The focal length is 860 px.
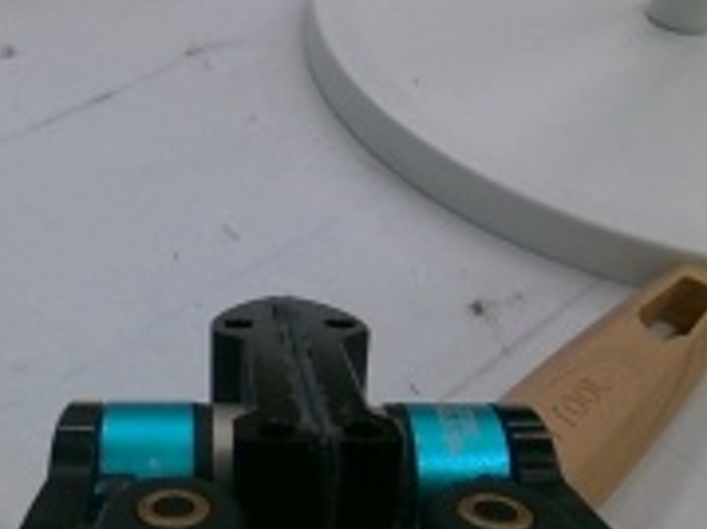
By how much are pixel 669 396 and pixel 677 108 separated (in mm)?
100

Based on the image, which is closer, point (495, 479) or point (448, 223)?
point (495, 479)

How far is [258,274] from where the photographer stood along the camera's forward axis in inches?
7.51

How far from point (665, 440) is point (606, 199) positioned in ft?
0.190

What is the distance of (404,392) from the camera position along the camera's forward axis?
0.171 metres

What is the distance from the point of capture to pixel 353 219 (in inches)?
8.18

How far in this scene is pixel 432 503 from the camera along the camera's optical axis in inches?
2.83

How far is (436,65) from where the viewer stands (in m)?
0.239

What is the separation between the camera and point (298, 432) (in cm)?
7.4

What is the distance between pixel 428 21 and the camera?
0.257m

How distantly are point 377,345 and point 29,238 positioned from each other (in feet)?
0.271

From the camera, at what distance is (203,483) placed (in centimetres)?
6.9

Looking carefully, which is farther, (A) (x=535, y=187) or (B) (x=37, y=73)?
(B) (x=37, y=73)

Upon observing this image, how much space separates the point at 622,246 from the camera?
0.198 m

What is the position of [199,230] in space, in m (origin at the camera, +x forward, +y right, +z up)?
(0.198, -0.036, 0.008)

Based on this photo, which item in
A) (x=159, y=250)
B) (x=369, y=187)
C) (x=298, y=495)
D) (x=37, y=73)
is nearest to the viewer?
(x=298, y=495)

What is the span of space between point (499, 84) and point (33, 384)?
0.143 metres

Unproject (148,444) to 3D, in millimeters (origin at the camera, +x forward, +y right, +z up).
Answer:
(77, -19, -17)

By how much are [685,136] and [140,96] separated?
0.139m

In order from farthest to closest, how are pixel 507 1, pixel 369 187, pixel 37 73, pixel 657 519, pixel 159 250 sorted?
pixel 507 1, pixel 37 73, pixel 369 187, pixel 159 250, pixel 657 519

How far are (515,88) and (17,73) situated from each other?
0.449 feet

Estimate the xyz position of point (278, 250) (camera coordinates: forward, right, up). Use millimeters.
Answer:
(197, -18, 3)

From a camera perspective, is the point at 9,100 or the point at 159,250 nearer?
the point at 159,250
